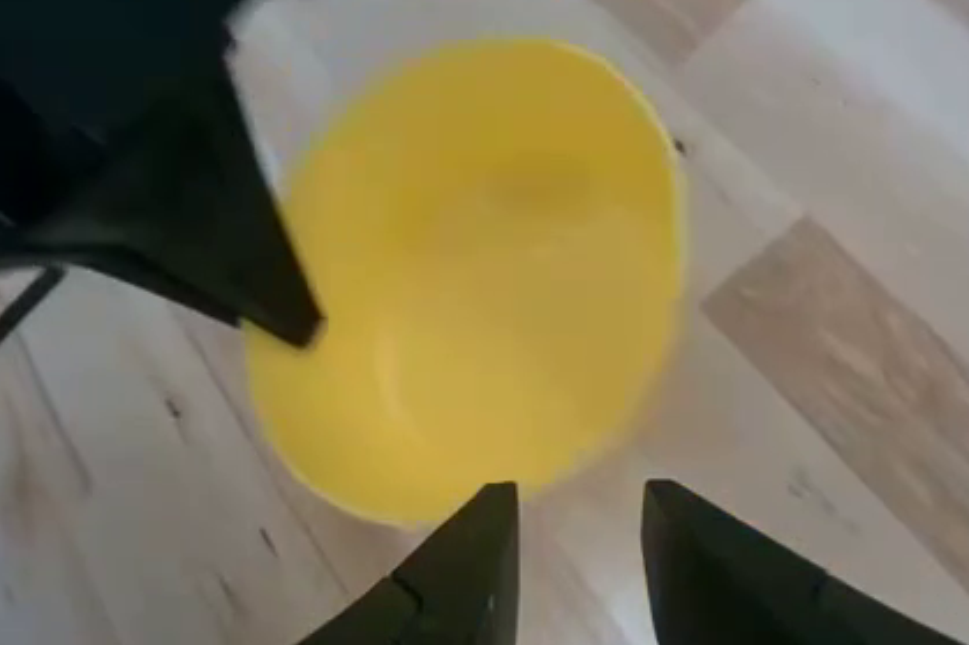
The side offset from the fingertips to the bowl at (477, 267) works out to 2cm left.
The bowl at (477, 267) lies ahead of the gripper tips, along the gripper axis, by 12cm.
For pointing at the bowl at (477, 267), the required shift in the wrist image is up.
